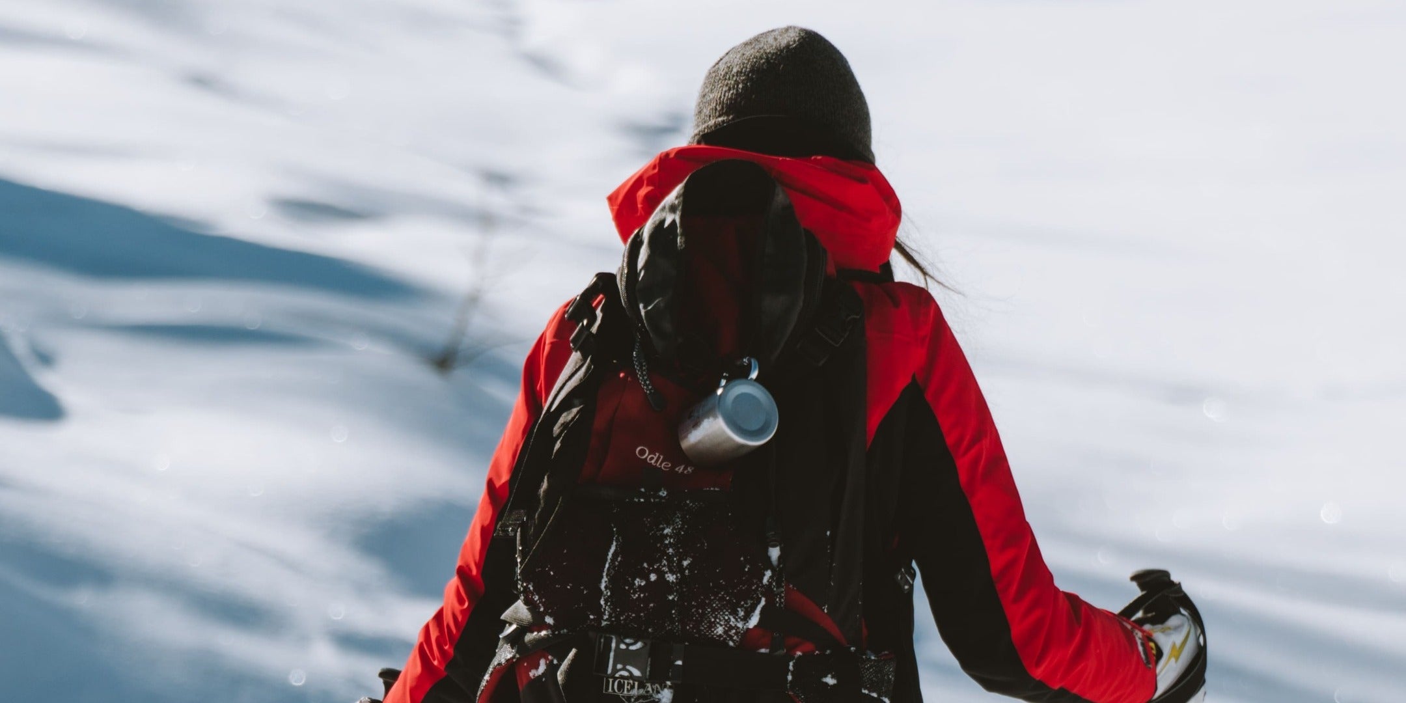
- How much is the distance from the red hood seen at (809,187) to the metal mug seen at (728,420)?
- Around 0.32 m, point to point.
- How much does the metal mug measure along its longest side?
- It measures roughly 0.10 m.
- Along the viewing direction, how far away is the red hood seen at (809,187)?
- Depth: 1.50 m.
